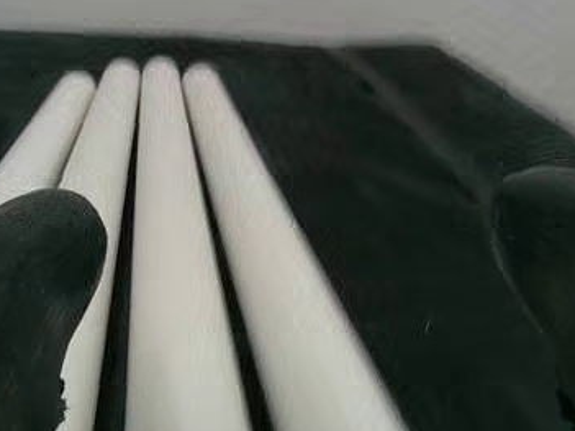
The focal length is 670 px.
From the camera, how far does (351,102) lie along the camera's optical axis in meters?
0.45

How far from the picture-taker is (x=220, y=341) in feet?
0.68

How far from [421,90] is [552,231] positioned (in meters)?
0.41

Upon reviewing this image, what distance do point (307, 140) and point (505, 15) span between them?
0.970ft

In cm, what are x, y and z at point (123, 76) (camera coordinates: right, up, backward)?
(-10.5, 8.9, -41.1)

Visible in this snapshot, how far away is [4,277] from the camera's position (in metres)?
0.07

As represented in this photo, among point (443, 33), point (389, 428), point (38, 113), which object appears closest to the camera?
point (389, 428)

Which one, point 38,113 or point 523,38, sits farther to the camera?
point 523,38

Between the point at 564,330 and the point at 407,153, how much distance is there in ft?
1.02

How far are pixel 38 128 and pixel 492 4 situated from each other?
0.41 metres

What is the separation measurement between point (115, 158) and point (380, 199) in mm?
133

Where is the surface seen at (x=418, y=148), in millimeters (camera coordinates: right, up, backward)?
(77, 41, -398)

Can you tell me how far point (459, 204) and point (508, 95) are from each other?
0.653 feet

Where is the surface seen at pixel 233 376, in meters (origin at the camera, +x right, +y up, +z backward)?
(-0.016, -0.046, -0.199)

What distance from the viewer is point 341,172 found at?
0.36m

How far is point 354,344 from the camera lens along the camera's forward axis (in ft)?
0.67

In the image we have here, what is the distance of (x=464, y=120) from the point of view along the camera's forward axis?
0.45 metres

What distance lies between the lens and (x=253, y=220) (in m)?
0.26

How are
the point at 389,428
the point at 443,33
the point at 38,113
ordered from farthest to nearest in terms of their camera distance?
the point at 443,33
the point at 38,113
the point at 389,428

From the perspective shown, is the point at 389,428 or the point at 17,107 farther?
the point at 17,107

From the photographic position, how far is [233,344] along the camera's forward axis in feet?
0.71

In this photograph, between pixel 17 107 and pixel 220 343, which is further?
pixel 17 107

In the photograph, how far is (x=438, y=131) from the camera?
0.42 meters
